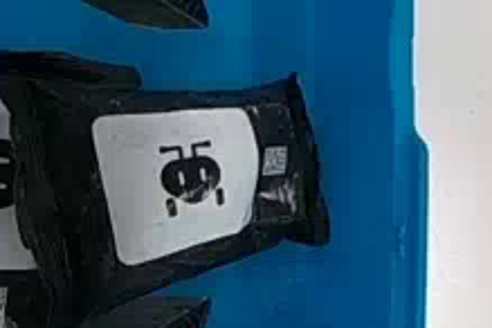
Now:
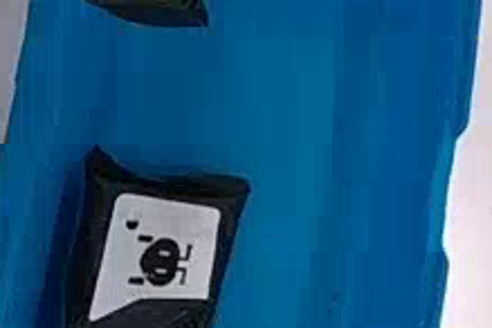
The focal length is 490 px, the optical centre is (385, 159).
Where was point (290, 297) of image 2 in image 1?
hidden
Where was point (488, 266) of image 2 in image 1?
[475, 181]
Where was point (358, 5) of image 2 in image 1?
out of view
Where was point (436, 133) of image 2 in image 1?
out of view
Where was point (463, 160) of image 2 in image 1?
[428, 54]
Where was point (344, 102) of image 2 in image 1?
out of view
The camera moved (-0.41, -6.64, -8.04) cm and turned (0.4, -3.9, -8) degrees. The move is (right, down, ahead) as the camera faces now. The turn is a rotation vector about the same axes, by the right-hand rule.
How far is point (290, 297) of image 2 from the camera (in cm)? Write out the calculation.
Same point in image 1: hidden, so can't triangulate
Depth by eye ≈ 33.7 cm
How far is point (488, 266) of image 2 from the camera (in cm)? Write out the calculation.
Same point in image 1: (475, 181)
Lens distortion: small
With the camera's turn undone = (475, 181) rotated by (-0.4, 3.9, 8) degrees = (506, 200)
Shift in y = 200 - 266 = -66 px
Pixels from centre = 200 - 159 = 41 px
Depth = (focal length * move down - pixels from centre * move ahead) / shift = (490 * (-6.64) - 41 * (-8.04)) / (-66) = (-3253.6 - (-329.64)) / (-66) = -2923.96 / (-66) = 44.3 cm
